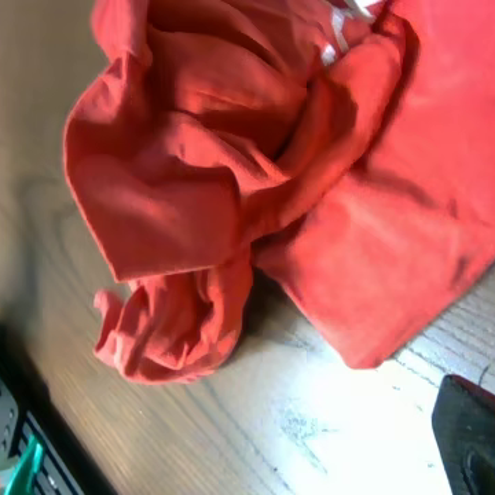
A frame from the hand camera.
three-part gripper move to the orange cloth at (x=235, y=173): Right: 0 in, up: 1 in, forward: 4 in
